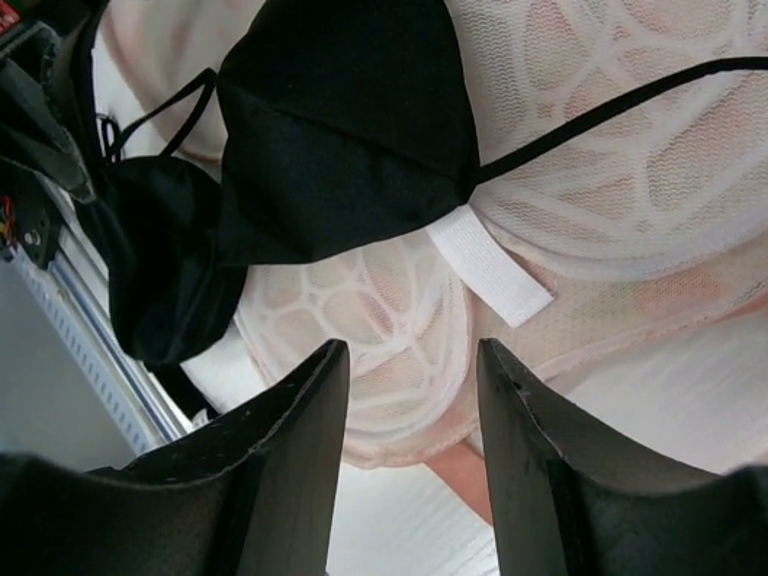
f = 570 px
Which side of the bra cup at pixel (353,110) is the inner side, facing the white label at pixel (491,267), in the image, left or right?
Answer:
right
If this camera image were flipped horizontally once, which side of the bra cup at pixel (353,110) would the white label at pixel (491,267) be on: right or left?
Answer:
left
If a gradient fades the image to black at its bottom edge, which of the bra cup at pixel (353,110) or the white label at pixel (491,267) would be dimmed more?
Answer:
the white label
